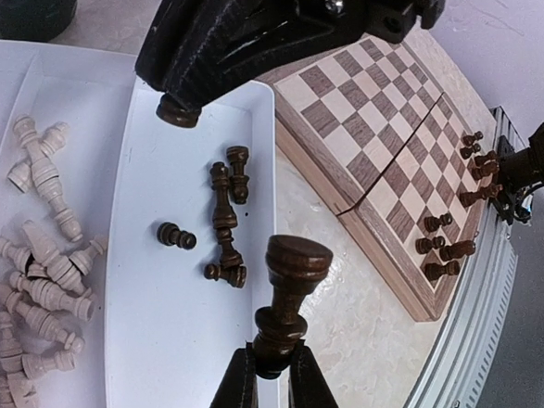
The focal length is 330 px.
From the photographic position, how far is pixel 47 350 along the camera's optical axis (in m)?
0.155

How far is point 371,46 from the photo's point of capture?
1.166ft

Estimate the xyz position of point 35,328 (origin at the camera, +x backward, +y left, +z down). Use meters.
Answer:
(-0.147, 0.137, 0.074)

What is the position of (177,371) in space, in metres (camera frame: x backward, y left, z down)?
(-0.190, 0.061, 0.110)

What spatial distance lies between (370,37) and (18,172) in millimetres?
397

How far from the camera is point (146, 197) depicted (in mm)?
214

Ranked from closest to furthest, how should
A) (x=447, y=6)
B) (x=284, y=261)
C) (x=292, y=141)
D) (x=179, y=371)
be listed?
(x=284, y=261) → (x=179, y=371) → (x=292, y=141) → (x=447, y=6)

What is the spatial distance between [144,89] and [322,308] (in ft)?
0.737

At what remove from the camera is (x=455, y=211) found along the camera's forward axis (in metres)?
0.334

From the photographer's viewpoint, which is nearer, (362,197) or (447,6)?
(362,197)

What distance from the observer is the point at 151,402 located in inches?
6.91

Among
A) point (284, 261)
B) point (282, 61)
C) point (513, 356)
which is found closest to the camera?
point (284, 261)

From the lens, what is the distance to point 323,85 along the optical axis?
29.2cm

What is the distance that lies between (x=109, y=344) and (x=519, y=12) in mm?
794

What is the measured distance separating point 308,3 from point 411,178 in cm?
25.0

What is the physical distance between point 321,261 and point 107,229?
6.59 inches

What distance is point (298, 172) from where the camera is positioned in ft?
0.919

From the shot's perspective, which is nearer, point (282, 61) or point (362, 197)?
point (282, 61)

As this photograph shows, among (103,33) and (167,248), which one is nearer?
(167,248)

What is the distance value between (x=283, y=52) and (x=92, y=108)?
0.583 ft

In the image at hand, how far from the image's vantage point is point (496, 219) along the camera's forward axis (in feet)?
1.401

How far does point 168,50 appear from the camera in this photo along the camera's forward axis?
0.300 feet

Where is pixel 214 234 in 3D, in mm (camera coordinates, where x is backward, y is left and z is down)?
(-228, 40, 21)
